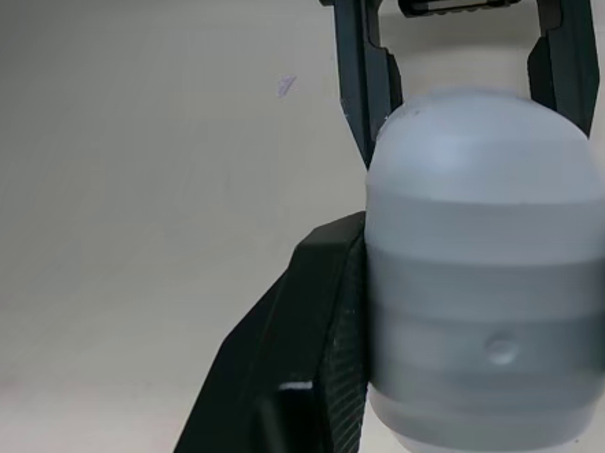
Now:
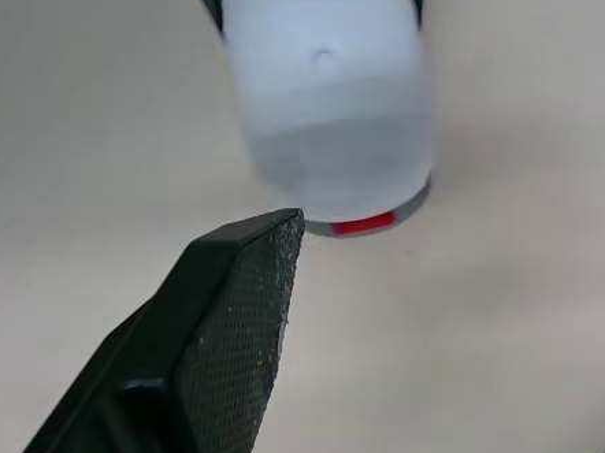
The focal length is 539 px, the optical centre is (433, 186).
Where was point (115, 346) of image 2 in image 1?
on the gripper
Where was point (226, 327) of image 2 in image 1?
on the gripper
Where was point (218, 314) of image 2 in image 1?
on the gripper
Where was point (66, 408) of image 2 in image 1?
on the gripper
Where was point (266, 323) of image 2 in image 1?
on the gripper
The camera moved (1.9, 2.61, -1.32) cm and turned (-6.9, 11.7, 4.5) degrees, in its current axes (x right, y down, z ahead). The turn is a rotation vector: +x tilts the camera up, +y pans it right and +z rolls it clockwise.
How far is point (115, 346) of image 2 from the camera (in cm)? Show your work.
Same point in image 1: it moves with the camera, so can't triangulate
Depth ≈ 6.0 cm
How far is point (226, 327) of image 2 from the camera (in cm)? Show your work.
Same point in image 1: it moves with the camera, so can't triangulate
Depth ≈ 6.6 cm
